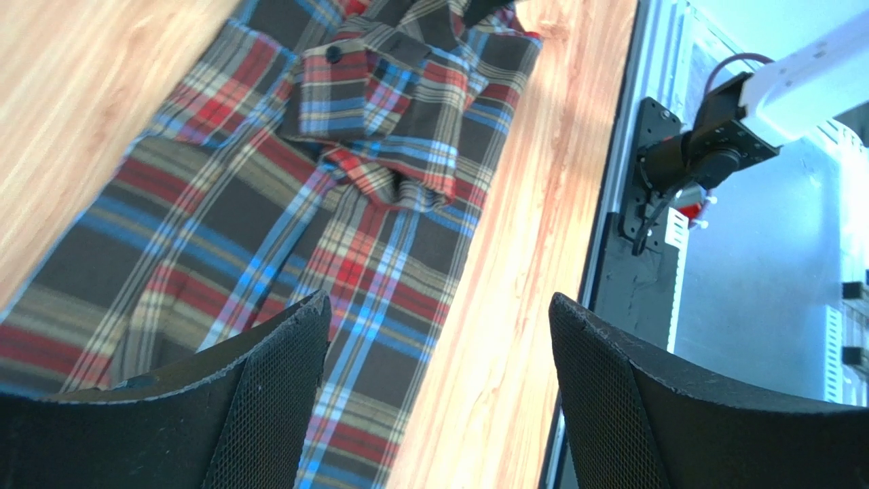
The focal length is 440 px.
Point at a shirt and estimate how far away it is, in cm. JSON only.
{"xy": [297, 187], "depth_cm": 33.8}
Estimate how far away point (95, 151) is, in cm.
30.3
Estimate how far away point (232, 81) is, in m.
0.337
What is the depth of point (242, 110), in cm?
33.3
